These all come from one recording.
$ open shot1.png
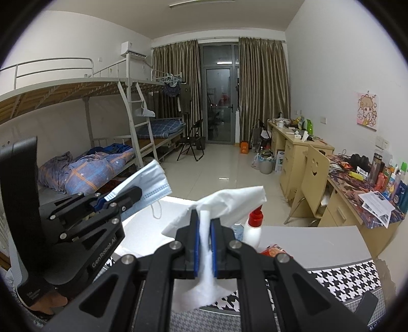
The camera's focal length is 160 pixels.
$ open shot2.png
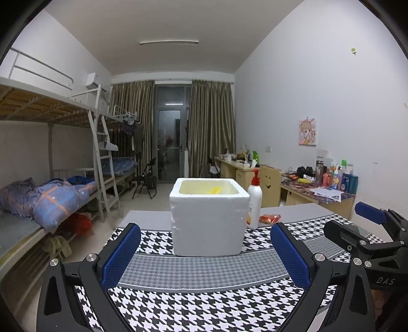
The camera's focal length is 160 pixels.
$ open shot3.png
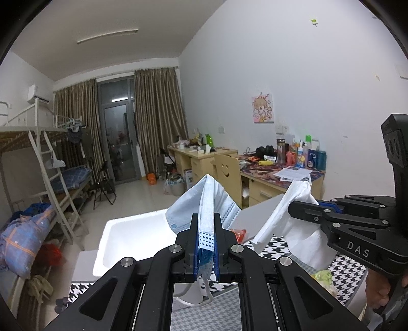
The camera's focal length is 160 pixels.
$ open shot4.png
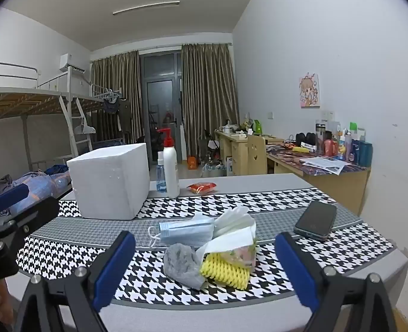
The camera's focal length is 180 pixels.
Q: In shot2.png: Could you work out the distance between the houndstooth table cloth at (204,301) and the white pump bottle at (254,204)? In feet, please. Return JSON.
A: {"result_ft": 1.1}
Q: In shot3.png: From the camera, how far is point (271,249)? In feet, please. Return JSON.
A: {"result_ft": 1.3}
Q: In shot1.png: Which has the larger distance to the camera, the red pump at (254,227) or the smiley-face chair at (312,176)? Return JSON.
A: {"result": "smiley-face chair"}
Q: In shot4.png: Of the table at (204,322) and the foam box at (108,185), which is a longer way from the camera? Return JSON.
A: {"result": "foam box"}
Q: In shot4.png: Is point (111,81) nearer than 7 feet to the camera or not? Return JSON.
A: {"result": false}
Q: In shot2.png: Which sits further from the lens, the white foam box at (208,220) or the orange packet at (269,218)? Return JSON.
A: {"result": "orange packet"}
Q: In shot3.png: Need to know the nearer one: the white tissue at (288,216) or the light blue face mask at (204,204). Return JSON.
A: {"result": "light blue face mask"}
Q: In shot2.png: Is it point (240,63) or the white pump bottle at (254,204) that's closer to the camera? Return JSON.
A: {"result": "white pump bottle at (254,204)"}
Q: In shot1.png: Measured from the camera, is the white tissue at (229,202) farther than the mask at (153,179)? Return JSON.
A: {"result": false}
